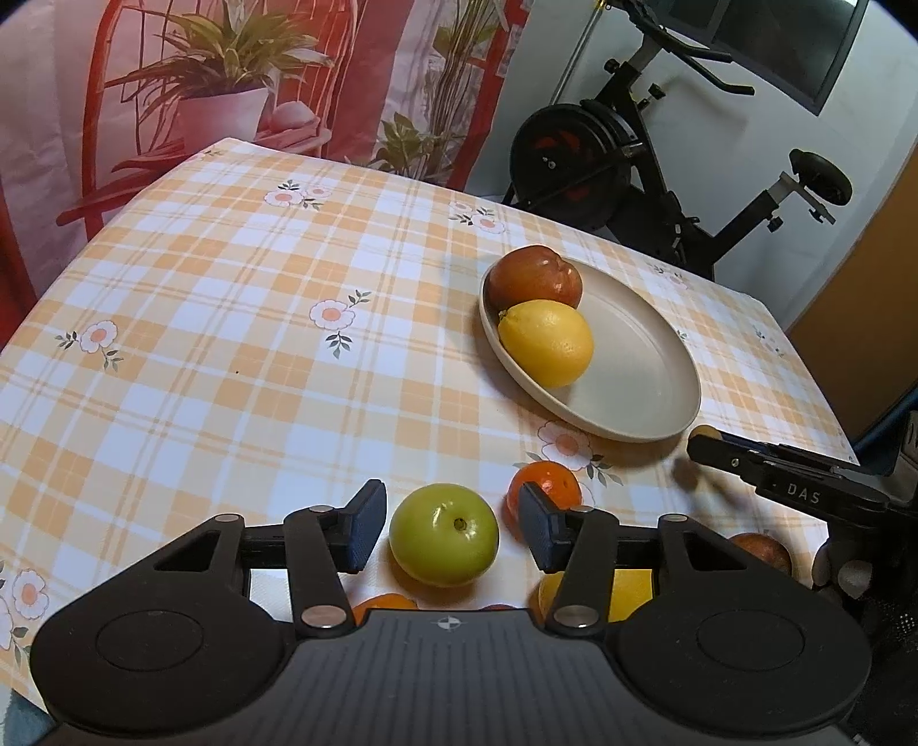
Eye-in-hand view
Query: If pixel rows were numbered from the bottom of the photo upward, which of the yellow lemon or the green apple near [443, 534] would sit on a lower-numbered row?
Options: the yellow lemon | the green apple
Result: the green apple
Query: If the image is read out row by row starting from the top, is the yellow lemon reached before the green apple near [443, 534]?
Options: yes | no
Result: yes
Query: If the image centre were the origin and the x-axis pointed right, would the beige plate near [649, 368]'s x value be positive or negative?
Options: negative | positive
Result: positive
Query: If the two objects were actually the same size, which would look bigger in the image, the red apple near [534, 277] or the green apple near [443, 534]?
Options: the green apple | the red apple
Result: the green apple
